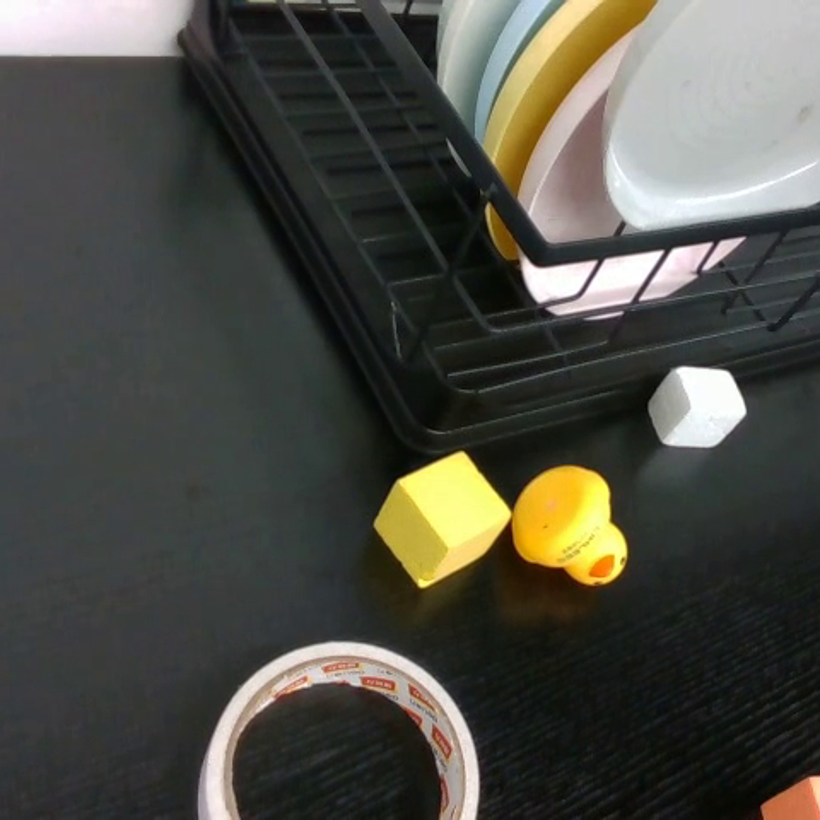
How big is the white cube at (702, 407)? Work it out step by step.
Real size ≈ 4.9 cm
Opposite edges: (650, 407), (745, 407)
Apparent size = 745 - 650 = 95 px
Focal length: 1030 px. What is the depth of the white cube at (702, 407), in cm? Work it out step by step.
Depth = focal length * real size / apparent size = 1030 * 4.9 / 95 = 53.1 cm
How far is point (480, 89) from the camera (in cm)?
48.1
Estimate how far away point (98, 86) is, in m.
0.55
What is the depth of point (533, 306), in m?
0.53
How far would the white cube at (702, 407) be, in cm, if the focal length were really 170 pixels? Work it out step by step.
Depth = focal length * real size / apparent size = 170 * 4.9 / 95 = 8.8 cm
